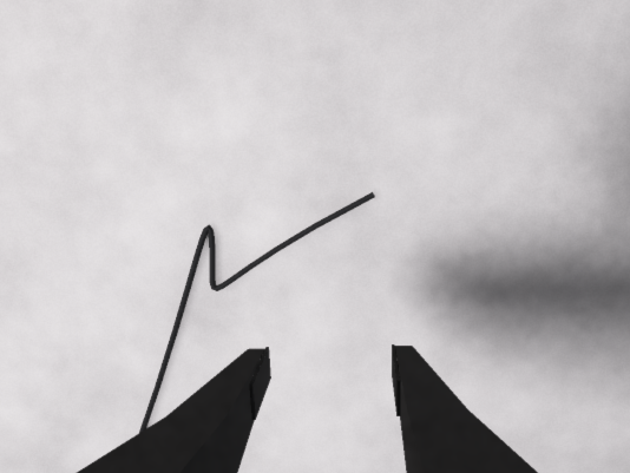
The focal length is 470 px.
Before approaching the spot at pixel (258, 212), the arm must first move 4.4 centimetres to the left and 2.3 centimetres up.
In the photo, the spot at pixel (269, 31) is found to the left of the gripper.
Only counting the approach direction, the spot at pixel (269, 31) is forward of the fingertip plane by 11.5 centimetres.
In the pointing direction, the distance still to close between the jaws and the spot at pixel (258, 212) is 11.5 centimetres.
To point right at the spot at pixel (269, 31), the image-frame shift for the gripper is up.
